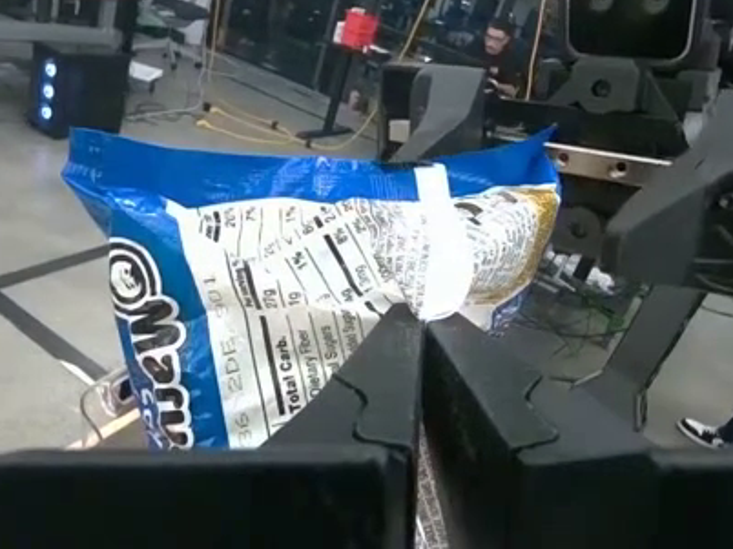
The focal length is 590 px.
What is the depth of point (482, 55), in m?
4.501
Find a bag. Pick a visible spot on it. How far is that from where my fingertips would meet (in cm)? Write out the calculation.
Where the fingertips would meet: at (425, 329), depth ≈ 11.0 cm
Bag: at (312, 285), depth ≈ 11.8 cm
Forward = object depth - fingertip depth = 11.8 - 11.0 = 0.8 cm
Right of the fingertips ≈ -2.2 cm
Down from the fingertips ≈ -0.7 cm
Distance = √(forward² + right² + down²) = √(0.8² + (-2.2)² + (-0.7)²) = 2.4 cm
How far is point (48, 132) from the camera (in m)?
3.312
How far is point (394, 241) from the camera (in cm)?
12.1
